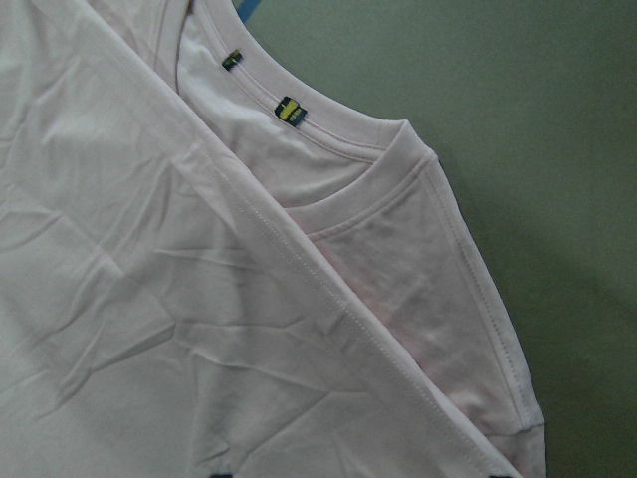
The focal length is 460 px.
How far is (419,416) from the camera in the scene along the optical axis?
0.732 feet

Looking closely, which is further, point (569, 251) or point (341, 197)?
point (341, 197)

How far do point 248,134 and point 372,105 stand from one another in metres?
0.073

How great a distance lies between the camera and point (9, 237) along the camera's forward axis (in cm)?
32.4

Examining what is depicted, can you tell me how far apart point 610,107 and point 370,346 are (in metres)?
0.155

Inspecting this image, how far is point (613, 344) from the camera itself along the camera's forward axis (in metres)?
0.199

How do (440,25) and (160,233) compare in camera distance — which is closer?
(440,25)

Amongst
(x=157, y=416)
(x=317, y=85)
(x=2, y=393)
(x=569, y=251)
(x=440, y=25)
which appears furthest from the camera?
(x=2, y=393)

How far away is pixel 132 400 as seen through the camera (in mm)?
283

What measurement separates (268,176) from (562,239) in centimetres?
15.1

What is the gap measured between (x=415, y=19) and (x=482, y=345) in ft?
0.536

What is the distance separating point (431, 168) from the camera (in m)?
0.225

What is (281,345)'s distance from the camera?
0.818 feet

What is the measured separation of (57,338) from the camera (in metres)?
0.306

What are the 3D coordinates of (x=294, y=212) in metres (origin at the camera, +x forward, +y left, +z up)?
(0.250, 0.014, 0.014)

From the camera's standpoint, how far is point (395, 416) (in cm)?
22.7

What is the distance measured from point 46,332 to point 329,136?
23.2 centimetres

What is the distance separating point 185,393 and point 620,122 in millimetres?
262

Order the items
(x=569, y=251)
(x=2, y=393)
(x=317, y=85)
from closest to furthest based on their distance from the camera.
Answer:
(x=569, y=251) → (x=317, y=85) → (x=2, y=393)

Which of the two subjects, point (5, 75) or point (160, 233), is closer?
point (160, 233)

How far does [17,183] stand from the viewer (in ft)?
1.062

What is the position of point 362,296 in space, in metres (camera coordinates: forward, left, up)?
(0.236, -0.022, -0.030)

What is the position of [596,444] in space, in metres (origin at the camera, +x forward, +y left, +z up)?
(0.199, -0.121, -0.090)
